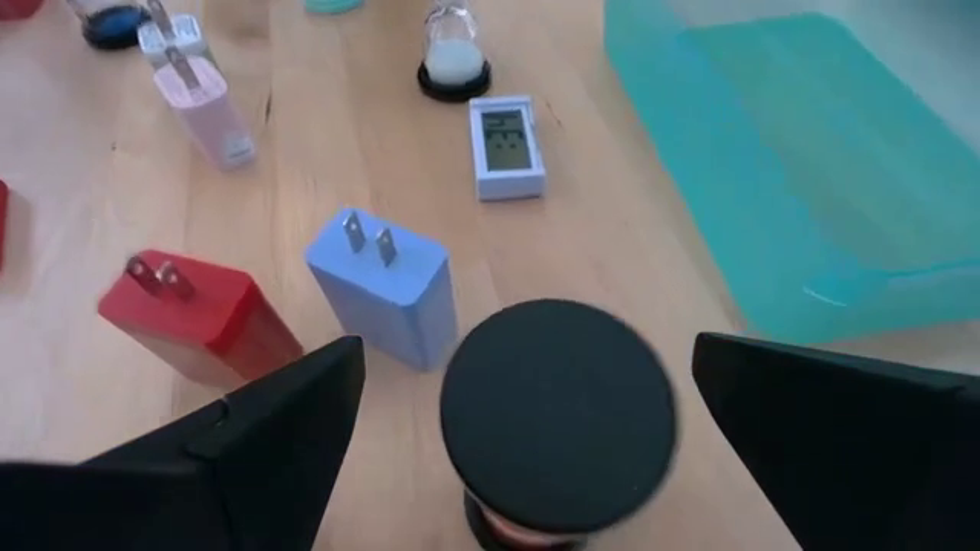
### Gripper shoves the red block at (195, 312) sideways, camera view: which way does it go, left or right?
left

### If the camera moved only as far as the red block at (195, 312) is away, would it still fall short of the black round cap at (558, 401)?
no

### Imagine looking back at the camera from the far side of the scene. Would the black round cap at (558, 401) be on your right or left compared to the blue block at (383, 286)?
left

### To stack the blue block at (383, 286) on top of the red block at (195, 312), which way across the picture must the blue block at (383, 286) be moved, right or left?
left

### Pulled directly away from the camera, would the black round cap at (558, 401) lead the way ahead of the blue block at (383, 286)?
no

